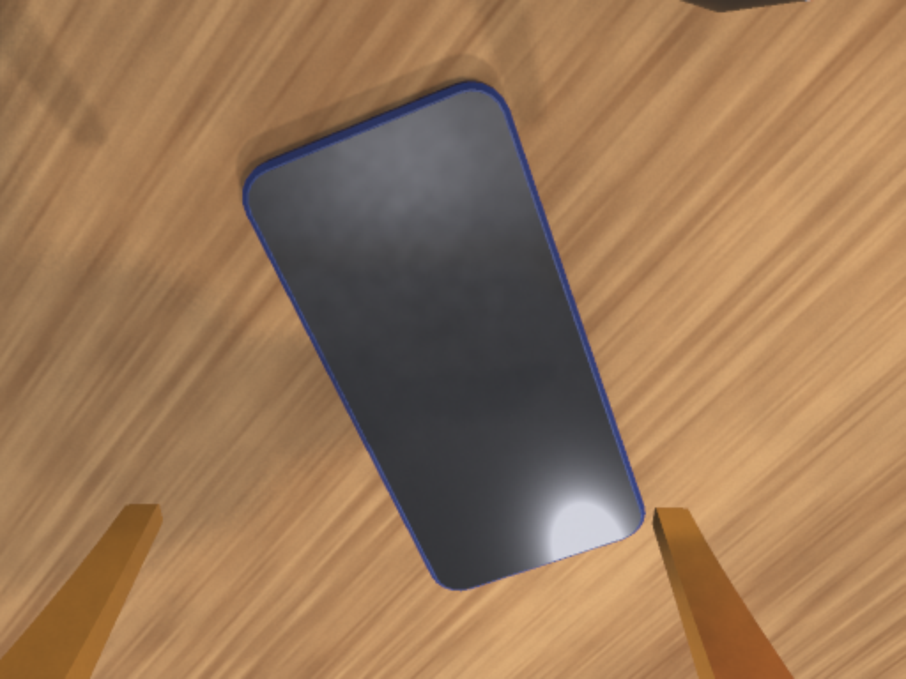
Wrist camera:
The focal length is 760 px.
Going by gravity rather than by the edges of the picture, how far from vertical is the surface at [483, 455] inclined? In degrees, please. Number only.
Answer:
90
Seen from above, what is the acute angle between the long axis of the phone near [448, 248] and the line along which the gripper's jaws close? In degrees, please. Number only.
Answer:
69
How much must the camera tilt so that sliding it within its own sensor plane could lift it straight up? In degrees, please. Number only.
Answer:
66
